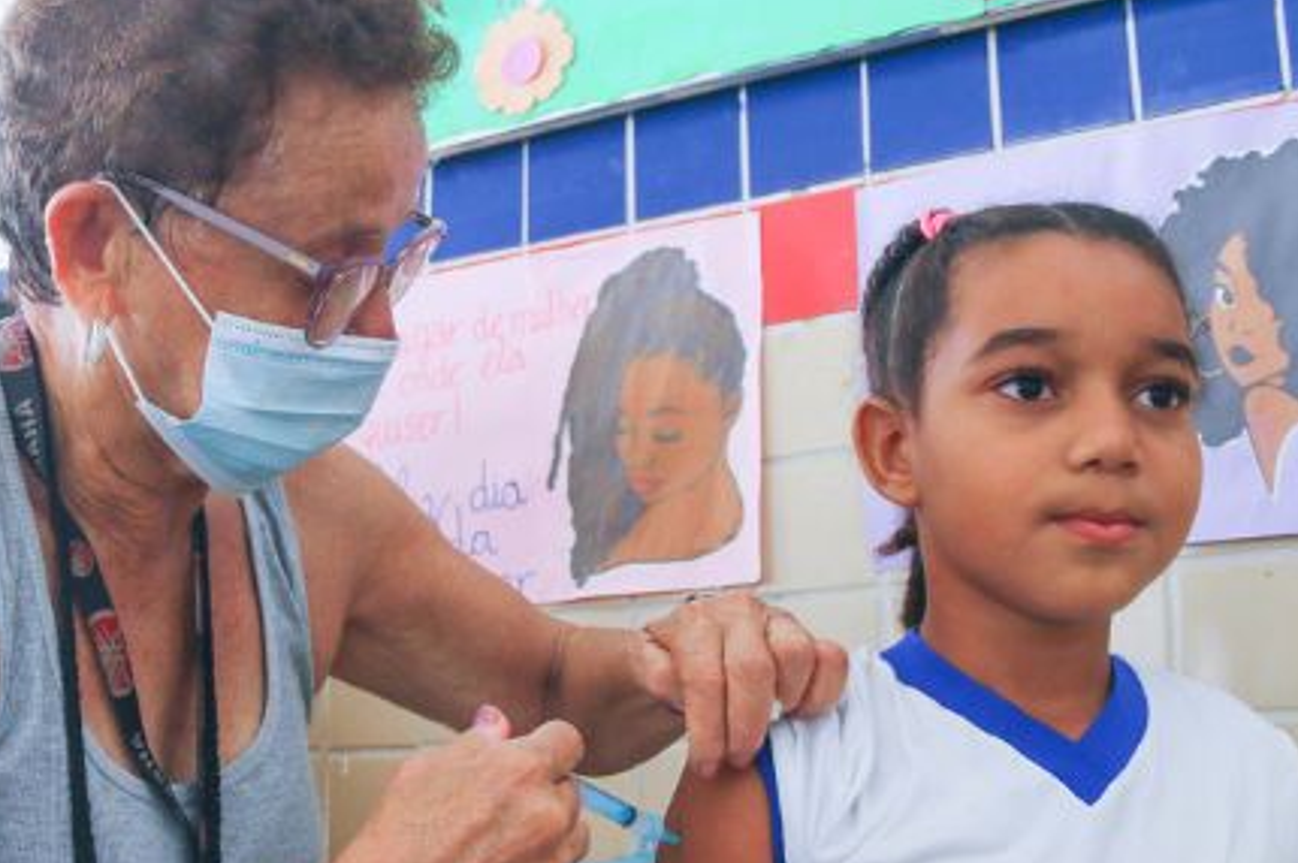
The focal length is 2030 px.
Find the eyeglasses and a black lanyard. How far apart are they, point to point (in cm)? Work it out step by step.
Eyeglasses: pixel (321, 276), depth ≈ 103.8 cm
Black lanyard: pixel (113, 653), depth ≈ 103.3 cm
Offset in the image plane ≈ 22.0 cm
Depth offset = 103.8 − 103.3 = 0.5 cm
Total distance = √(offset in the image plane² + depth offset²) = √(22.0² + 0.5²) = 22.0 cm
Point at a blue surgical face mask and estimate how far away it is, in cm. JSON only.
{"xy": [261, 393], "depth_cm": 104.0}
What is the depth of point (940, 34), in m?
1.370
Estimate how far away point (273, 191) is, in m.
1.011
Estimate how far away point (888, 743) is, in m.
1.040
